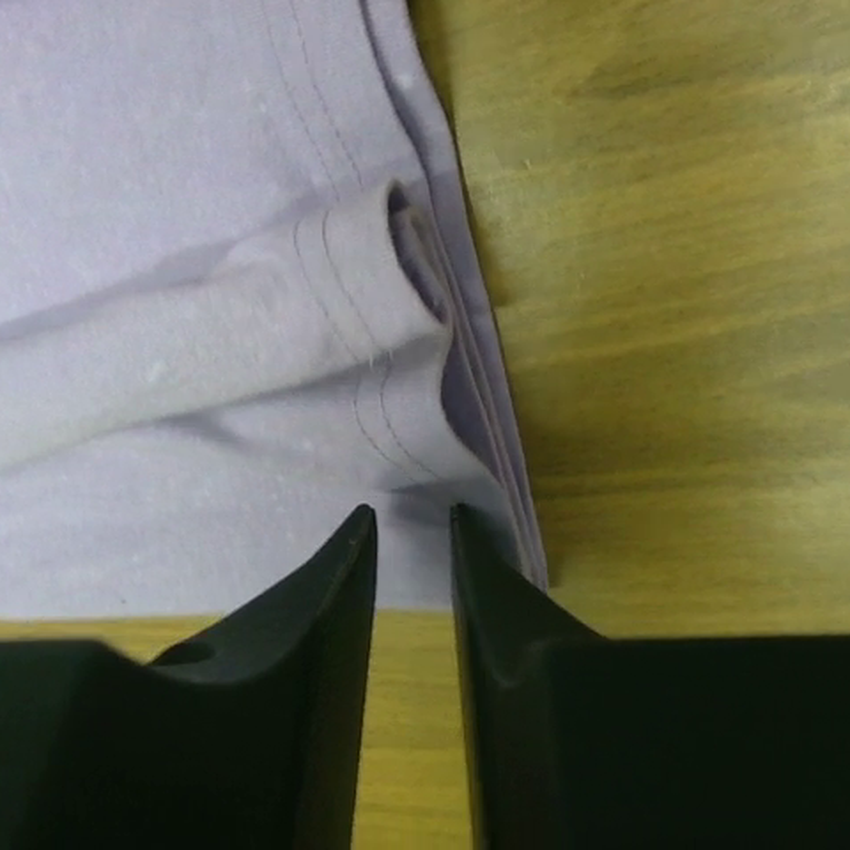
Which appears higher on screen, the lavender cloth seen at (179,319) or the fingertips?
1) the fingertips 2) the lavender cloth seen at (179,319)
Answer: 2) the lavender cloth seen at (179,319)
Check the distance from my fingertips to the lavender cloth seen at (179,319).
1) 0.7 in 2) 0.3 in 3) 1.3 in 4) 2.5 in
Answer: 4) 2.5 in
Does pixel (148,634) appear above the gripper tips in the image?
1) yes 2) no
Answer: 2) no
